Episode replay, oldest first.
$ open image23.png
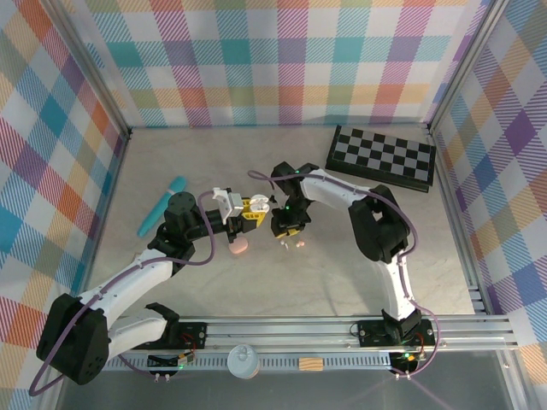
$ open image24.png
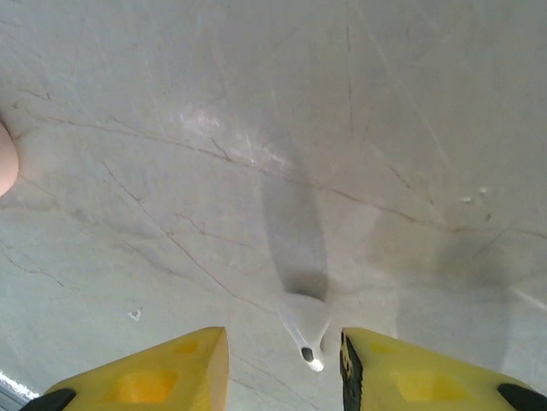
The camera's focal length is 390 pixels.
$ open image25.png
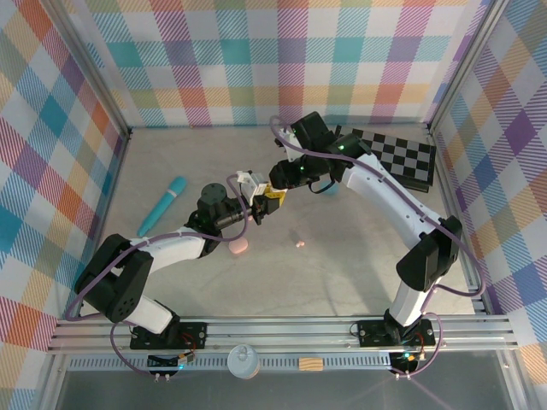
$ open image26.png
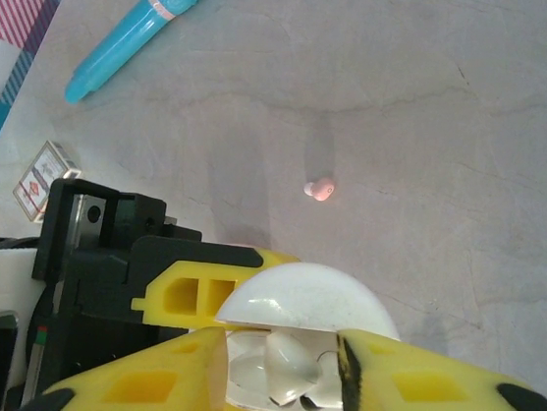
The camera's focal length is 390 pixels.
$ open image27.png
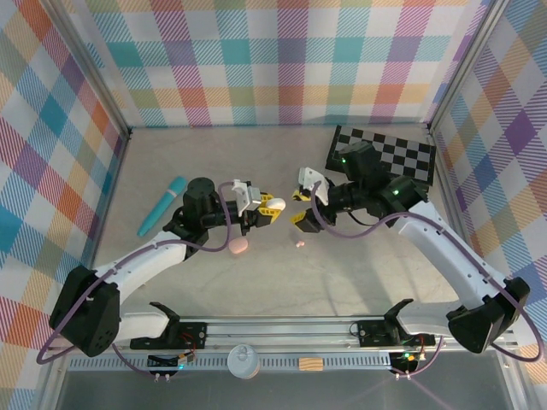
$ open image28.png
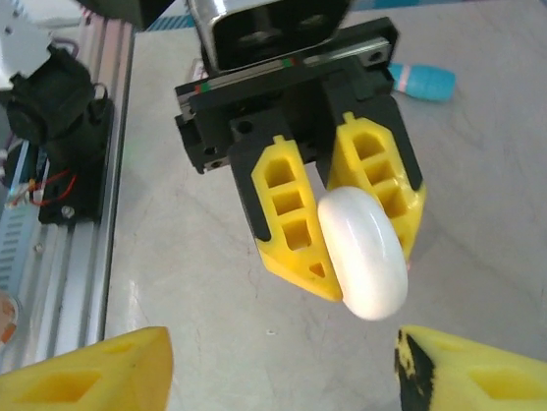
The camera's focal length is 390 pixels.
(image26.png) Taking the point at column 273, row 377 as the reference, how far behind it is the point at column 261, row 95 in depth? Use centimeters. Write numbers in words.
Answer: twenty-eight centimetres
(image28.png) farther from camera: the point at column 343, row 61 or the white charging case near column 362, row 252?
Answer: the point at column 343, row 61
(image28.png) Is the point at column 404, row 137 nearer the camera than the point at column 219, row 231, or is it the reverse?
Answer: the point at column 404, row 137
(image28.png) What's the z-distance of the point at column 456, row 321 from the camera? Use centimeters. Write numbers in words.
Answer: thirty-eight centimetres
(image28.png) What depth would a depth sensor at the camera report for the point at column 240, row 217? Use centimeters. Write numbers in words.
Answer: forty-five centimetres
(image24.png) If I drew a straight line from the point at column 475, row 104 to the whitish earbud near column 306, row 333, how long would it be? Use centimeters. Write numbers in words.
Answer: eight centimetres
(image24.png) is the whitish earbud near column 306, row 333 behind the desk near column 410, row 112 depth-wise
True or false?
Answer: true
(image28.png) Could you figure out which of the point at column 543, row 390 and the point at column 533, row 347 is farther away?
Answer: the point at column 533, row 347
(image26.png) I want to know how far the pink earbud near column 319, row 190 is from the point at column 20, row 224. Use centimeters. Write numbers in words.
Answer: forty-two centimetres
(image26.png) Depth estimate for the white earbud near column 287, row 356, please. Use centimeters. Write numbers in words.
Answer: ten centimetres
